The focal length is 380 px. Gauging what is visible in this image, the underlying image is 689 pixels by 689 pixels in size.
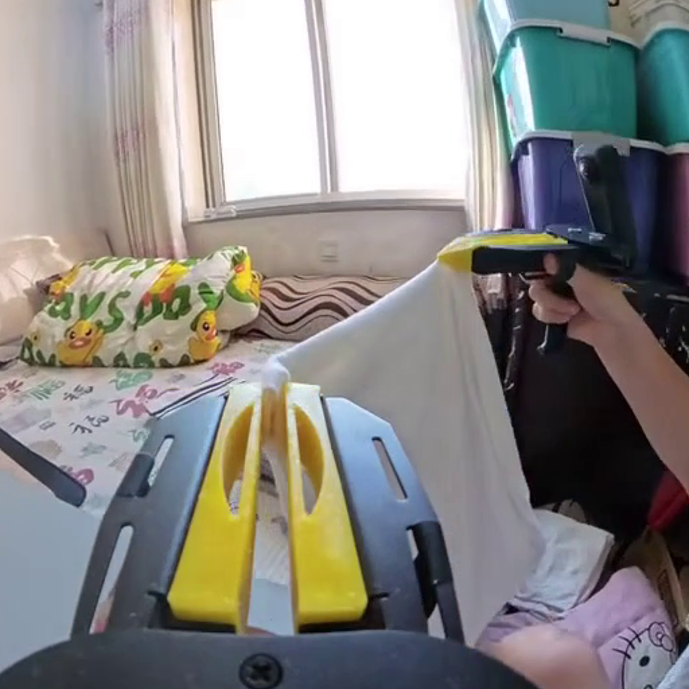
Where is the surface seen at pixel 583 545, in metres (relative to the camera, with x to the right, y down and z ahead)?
(0.670, 0.511, 0.830)

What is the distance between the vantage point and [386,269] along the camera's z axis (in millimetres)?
1904

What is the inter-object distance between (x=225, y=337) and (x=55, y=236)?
174.1 cm

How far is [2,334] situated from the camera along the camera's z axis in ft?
5.628

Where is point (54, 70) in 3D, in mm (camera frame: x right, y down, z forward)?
(-1977, -2107, 1802)

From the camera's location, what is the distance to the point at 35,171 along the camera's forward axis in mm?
1892

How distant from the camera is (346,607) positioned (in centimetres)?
5.8

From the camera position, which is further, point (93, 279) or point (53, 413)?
point (93, 279)

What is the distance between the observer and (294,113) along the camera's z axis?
203.7cm

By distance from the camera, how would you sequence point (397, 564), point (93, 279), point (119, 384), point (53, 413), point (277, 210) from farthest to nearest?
1. point (277, 210)
2. point (93, 279)
3. point (119, 384)
4. point (53, 413)
5. point (397, 564)

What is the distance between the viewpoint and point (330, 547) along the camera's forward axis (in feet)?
0.228

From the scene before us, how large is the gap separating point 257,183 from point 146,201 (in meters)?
0.725

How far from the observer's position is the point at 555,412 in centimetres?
107.7

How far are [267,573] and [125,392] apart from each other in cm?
93.7

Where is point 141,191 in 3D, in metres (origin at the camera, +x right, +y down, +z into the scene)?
(-1.236, -1.000, 2.058)

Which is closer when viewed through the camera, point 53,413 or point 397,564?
point 397,564

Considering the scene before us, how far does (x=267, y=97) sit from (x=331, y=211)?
939 millimetres

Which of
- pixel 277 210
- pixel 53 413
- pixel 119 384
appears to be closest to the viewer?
pixel 53 413

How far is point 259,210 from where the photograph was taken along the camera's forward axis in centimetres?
204.0

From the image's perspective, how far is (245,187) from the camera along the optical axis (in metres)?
2.319

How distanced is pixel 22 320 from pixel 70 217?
2.938ft

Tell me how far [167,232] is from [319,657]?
2.425m

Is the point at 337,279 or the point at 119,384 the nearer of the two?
the point at 119,384
